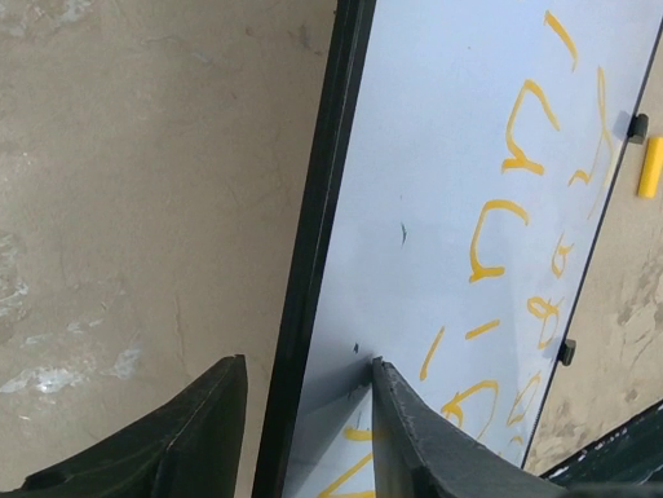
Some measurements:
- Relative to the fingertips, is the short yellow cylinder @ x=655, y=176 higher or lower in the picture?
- Higher.
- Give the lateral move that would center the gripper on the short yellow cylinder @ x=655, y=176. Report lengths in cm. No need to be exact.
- Right by 23cm.
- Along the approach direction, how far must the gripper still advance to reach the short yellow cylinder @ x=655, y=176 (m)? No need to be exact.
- Approximately 0.23m.
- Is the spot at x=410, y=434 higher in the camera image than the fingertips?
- No.
